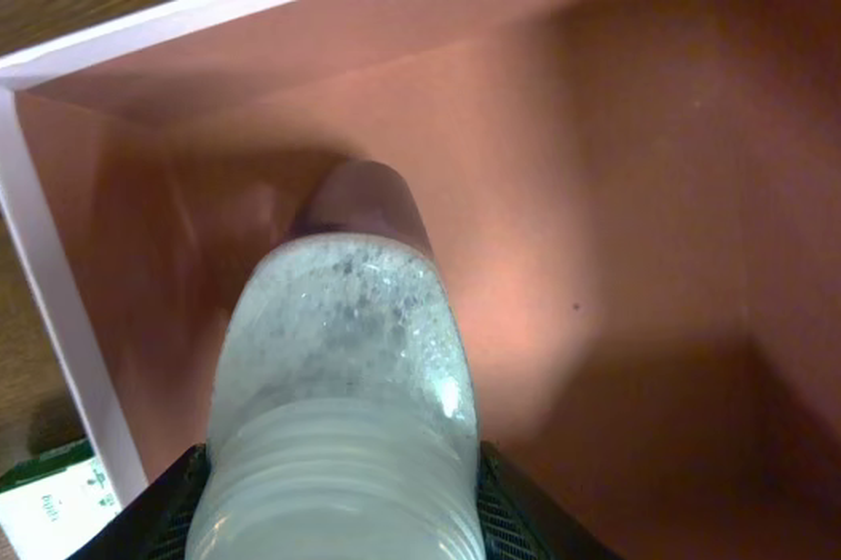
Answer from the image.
how far forward along the approach axis is the green-and-white packet located at [51, 503] relative to the finger tips
(A) 3.7 inches
(B) 1.6 inches
(C) 2.5 inches
(D) 1.1 inches
-> C
Right or left: which way to slide the gripper toward the green-and-white packet located at [51, 503]?
(A) left
(B) right
-> A
wrist view, how much up or down to line the jaws with the green-and-white packet located at [51, 503]?
(A) up 3.2 inches
(B) down 3.2 inches
-> B
how to center the jaws on the pale bottle located at [339, 367]? left or right, up or down, how much
(A) left 0.0 inches, down 1.0 inches
(B) left 0.0 inches, up 1.0 inches
-> B
